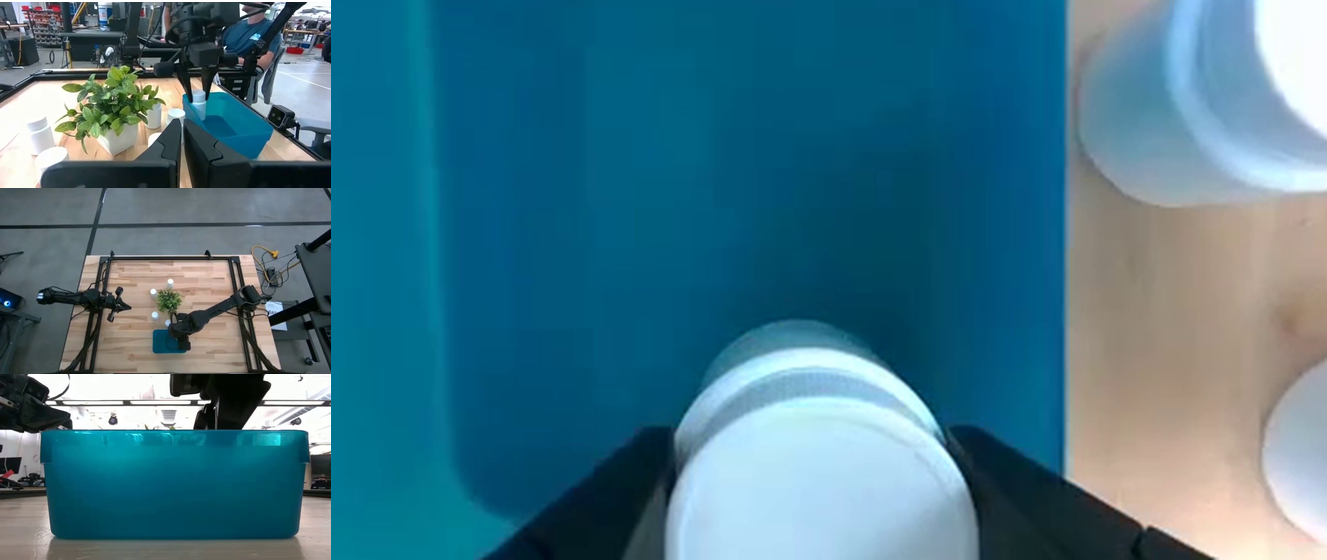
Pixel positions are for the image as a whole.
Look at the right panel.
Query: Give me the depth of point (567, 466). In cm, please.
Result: 17.2 centimetres
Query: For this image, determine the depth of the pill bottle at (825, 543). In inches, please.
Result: 3.4 inches
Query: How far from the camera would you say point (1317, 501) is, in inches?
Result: 6.2 inches
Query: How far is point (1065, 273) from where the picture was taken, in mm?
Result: 171 millimetres
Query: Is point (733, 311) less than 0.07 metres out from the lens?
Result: no
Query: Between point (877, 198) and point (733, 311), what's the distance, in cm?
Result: 3.8 centimetres
